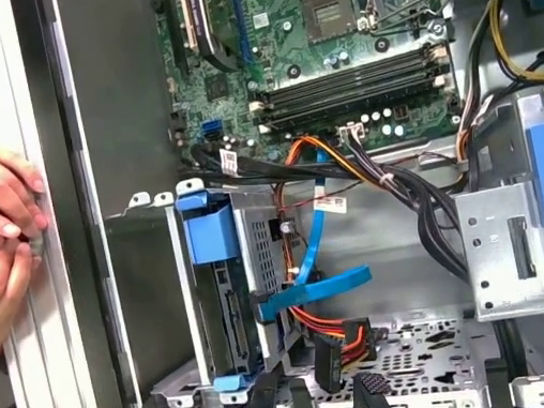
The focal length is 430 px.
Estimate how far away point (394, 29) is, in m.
0.34
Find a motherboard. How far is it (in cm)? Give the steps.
Pixel: (282, 53)
Edge pixels: (166, 65), (449, 58)
Apparent size = sqrt((449 - 166)^2 + (65 - 58)^2) = 283 px
Physical size: about 24.9 cm
Depth = focal length * physical size / apparent size = 430 * 24.9 / 283 = 37.8 cm
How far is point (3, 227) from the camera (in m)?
0.42
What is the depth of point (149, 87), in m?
0.36
